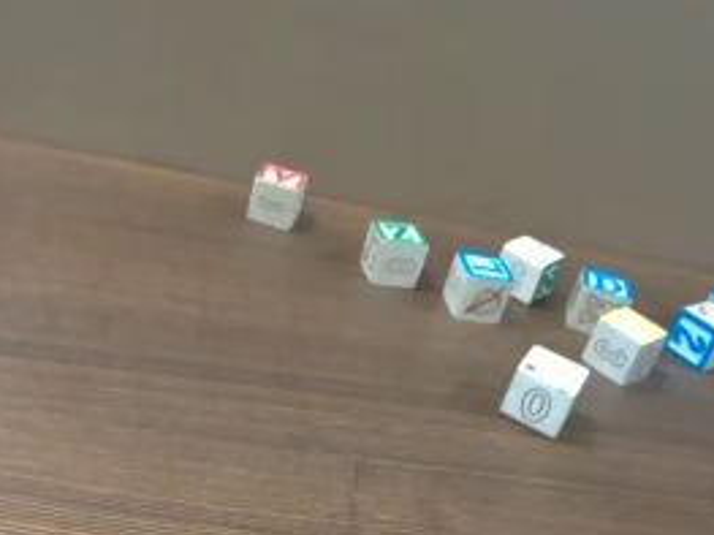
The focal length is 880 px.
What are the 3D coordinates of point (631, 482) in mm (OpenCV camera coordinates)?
(130, 102, 426)

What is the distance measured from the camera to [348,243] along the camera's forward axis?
0.579 metres

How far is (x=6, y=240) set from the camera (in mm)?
480

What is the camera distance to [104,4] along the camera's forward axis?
0.568 meters

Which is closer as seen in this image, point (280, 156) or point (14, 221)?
point (14, 221)

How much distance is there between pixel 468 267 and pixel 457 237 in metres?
0.110

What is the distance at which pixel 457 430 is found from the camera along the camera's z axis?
42.8 cm

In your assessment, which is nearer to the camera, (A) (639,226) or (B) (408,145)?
(B) (408,145)

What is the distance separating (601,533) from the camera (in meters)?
0.387

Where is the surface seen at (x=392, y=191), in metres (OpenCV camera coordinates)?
(0.024, -0.055, 0.645)

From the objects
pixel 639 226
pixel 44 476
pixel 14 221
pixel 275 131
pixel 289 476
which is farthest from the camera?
pixel 639 226

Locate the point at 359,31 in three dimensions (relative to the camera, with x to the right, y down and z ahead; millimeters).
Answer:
(1, -155, 587)

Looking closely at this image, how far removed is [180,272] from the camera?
49.5 cm

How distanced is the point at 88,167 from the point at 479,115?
0.888 ft

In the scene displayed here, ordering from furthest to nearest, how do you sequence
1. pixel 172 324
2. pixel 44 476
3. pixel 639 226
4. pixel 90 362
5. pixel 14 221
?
pixel 639 226
pixel 14 221
pixel 172 324
pixel 90 362
pixel 44 476

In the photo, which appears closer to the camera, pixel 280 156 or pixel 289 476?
pixel 289 476

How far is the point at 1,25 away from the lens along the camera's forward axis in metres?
0.569

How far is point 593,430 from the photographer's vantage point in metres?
0.458

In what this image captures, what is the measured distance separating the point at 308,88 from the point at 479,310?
19.7 centimetres

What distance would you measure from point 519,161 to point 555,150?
2.5 centimetres

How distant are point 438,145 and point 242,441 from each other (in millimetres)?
316

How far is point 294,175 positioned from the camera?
22.78 inches

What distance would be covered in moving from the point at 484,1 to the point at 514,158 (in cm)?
11.4
